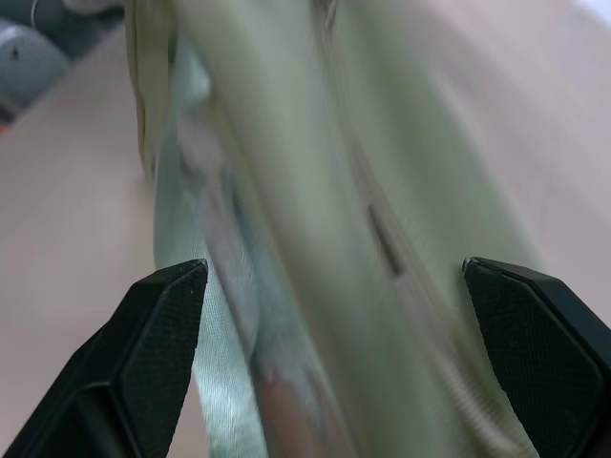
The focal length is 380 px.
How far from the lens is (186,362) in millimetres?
86

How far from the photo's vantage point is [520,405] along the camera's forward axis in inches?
3.06

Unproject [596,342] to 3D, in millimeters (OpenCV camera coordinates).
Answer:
(50, 19, 62)

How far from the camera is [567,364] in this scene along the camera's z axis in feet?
0.212

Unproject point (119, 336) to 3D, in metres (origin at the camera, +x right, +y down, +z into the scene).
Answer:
(-0.031, 0.019, 0.064)

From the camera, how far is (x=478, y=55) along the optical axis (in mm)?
400

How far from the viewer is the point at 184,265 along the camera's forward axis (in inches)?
3.64

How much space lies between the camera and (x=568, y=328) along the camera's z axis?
0.213ft

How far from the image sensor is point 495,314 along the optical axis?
8.6cm

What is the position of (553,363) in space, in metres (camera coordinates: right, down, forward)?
(0.046, 0.025, 0.068)

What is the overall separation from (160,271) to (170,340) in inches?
0.74

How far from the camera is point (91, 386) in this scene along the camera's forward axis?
5.7 cm

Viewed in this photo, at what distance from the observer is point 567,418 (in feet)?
0.212

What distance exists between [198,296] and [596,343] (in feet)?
0.270
